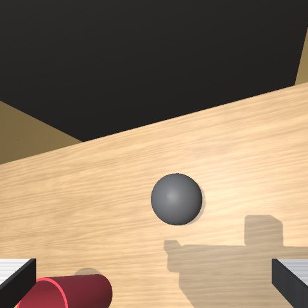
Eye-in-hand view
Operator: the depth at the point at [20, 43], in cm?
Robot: Around 56.7 cm
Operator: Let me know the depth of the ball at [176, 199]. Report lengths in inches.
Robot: Around 11.6 in
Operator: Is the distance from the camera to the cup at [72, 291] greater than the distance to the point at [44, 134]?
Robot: No
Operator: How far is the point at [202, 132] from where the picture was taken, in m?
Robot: Around 0.375 m
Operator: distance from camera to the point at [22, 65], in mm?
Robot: Around 633 mm
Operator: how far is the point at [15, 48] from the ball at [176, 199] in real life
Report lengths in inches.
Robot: Around 21.1 in
